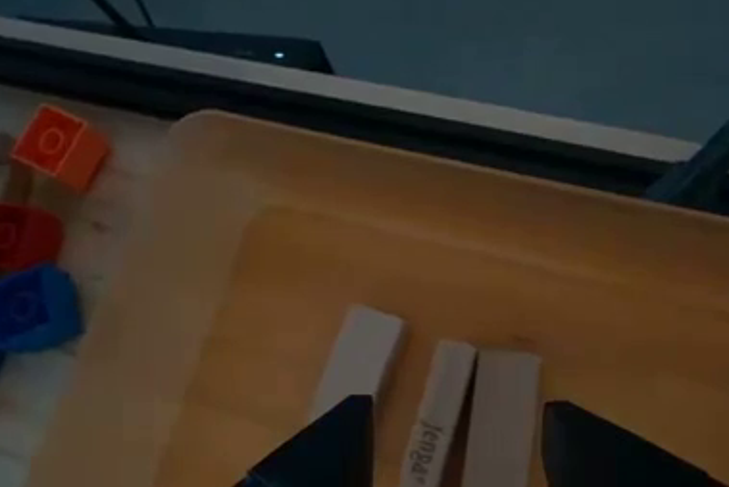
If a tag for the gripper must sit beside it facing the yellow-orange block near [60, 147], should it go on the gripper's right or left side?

left

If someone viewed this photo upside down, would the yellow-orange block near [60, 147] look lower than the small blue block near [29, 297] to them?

yes

